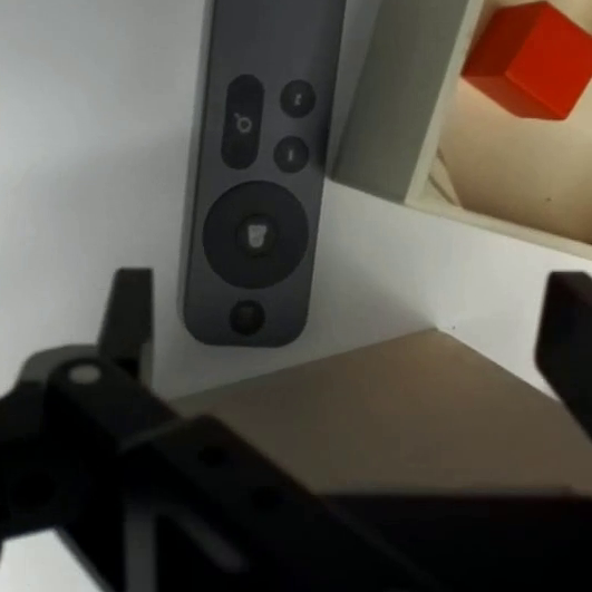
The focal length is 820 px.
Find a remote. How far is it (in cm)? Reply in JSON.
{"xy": [265, 52], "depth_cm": 28.2}
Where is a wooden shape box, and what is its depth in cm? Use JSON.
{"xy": [409, 398], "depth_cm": 26.2}
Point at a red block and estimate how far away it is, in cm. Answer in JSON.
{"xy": [532, 59], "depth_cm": 27.4}
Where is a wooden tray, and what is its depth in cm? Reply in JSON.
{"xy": [426, 31], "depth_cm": 25.5}
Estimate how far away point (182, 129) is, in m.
0.29
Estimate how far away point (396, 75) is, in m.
0.27
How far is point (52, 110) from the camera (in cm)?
27.9
